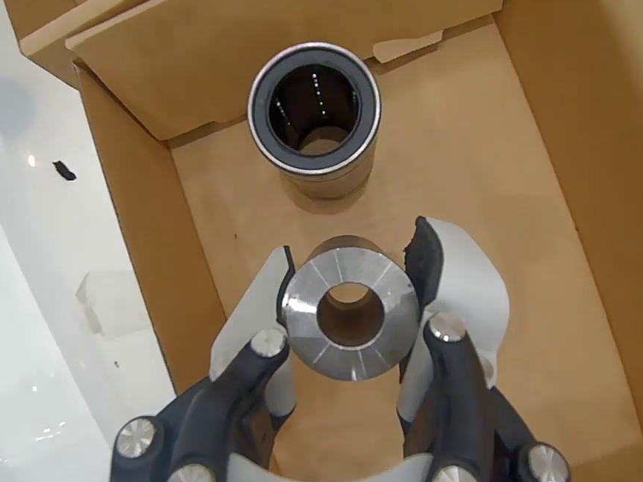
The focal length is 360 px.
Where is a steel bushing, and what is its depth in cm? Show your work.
Position in the image: (388, 316)
Opposite edges: (322, 251), (378, 375)
Size in the image = √((378 − 322)² + (375 − 251)²) = 136 px
Actual size ≈ 4.0 cm
Distance from the camera = focal length × actual size / size in the image = 360 × 4.0 / 136 = 10.6 cm
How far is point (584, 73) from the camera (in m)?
0.136
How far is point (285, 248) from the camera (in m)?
0.124
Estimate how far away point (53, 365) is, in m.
0.222
